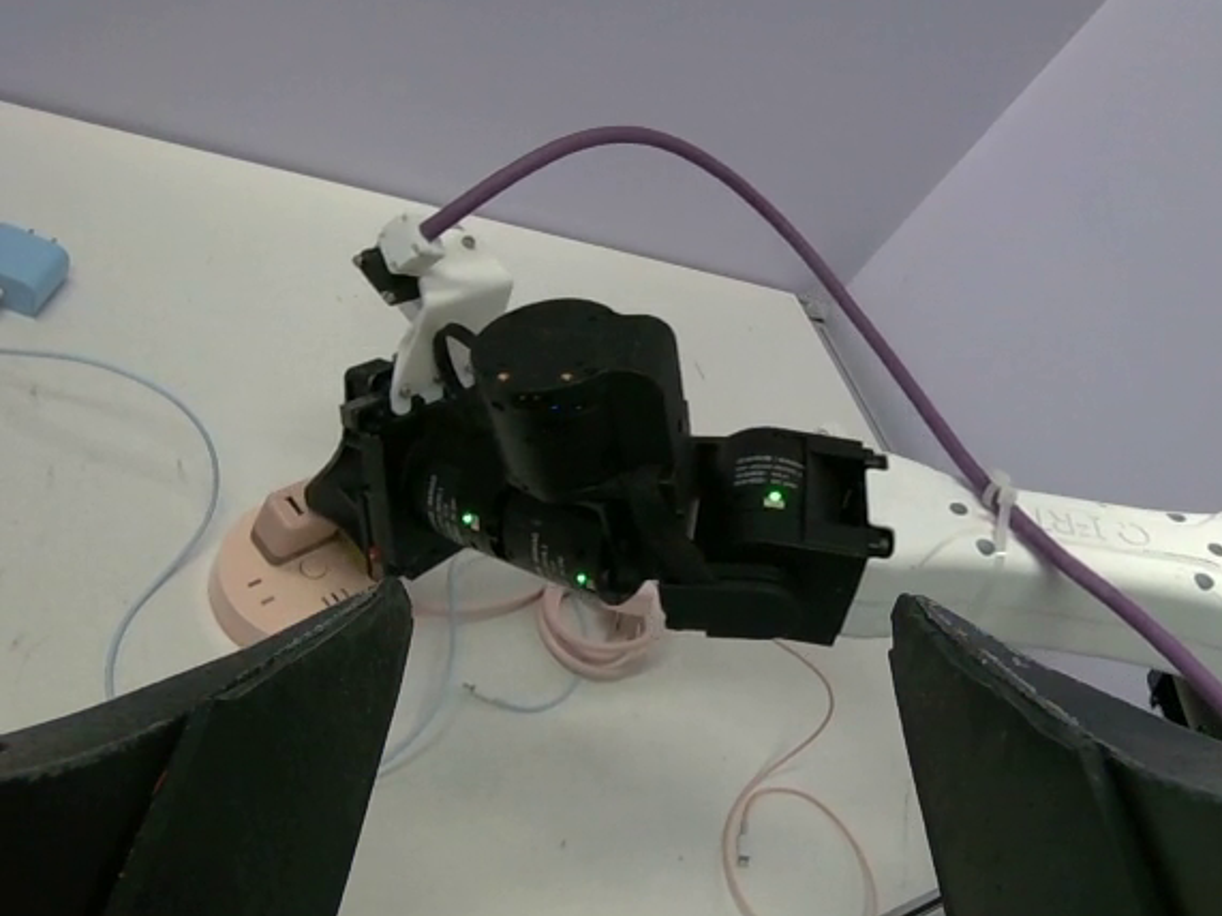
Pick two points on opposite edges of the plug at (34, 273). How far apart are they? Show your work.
Real size ~ 5.2 cm
Edges: (34, 234), (34, 315)
Apparent size = 315 - 234 = 81 px
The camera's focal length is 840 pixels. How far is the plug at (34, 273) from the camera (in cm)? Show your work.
Depth = focal length * real size / apparent size = 840 * 5.2 / 81 = 53.9 cm
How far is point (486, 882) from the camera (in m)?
0.474
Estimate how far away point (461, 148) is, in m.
0.755
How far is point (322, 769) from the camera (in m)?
0.115
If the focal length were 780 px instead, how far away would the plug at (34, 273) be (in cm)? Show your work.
Depth = focal length * real size / apparent size = 780 * 5.2 / 81 = 50.1 cm
